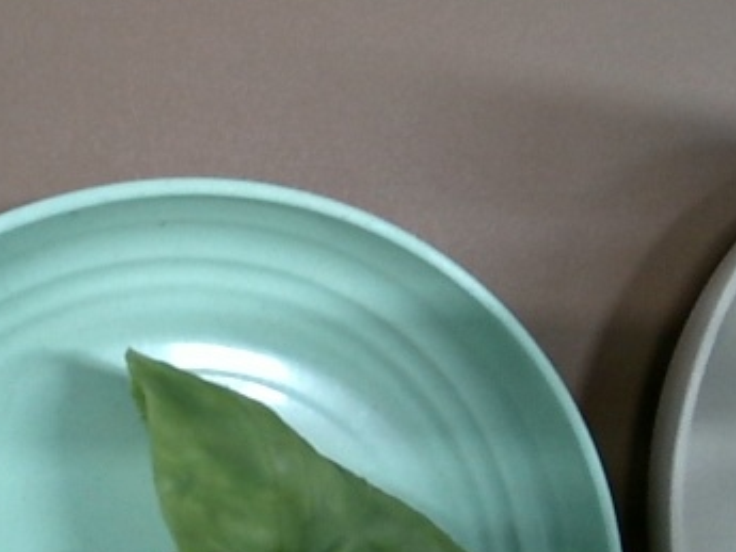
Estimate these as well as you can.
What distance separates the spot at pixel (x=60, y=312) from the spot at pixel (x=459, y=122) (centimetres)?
10.9

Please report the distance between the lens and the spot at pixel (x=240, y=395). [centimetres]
16.1

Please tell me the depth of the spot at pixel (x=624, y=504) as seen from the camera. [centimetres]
22.8

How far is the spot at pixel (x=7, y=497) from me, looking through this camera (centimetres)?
15.2

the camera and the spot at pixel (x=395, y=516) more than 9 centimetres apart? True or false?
true

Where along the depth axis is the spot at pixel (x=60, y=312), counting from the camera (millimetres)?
157

